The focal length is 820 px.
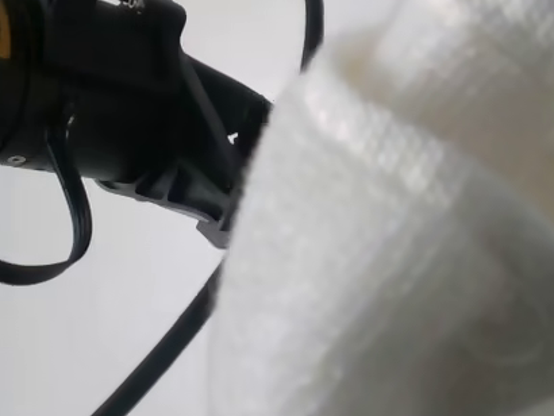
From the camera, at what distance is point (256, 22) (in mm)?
396

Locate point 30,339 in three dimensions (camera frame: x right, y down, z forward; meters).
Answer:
(-0.161, 0.086, 0.540)

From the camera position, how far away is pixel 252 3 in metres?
0.400

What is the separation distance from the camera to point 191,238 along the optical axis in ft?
1.379

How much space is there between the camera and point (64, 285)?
51.4 centimetres

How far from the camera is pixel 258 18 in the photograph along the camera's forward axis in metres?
0.396

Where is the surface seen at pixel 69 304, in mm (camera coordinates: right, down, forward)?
(-127, 59, 506)

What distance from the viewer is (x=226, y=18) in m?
0.414

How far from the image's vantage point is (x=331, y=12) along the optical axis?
0.362 metres

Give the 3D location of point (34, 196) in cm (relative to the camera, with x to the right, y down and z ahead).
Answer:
(-16.2, -0.8, 55.3)

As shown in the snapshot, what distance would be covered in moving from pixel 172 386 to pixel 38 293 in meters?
0.156

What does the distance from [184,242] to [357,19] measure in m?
0.147

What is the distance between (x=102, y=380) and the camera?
0.473m

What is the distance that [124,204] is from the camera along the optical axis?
469 mm

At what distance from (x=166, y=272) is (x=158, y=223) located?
0.090ft
